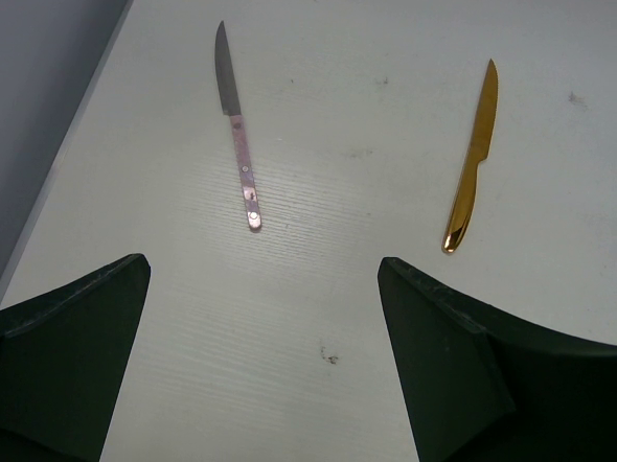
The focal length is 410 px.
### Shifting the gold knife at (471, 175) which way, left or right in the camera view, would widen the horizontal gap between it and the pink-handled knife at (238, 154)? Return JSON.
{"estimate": "right"}

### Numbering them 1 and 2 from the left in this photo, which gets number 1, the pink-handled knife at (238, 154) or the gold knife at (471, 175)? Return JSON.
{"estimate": "the pink-handled knife"}

